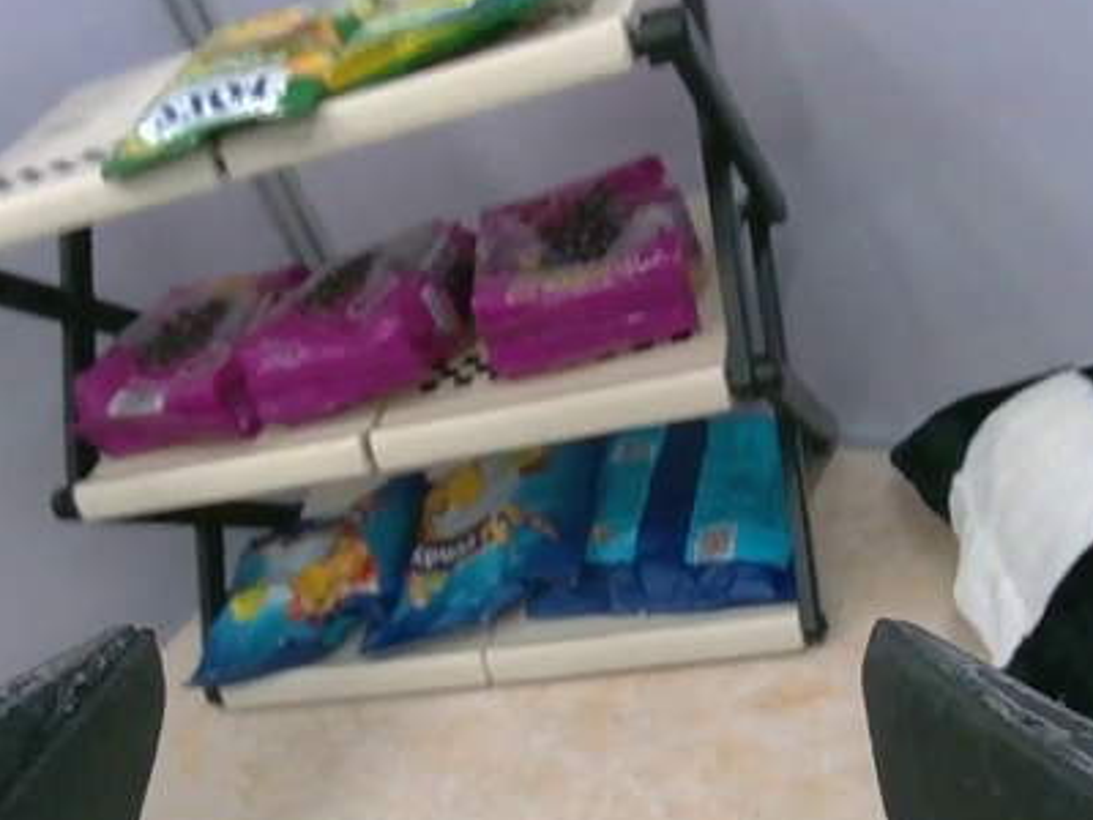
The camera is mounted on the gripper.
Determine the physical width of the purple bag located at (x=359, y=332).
about 15.5 cm
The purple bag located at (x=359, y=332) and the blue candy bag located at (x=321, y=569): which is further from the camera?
the blue candy bag
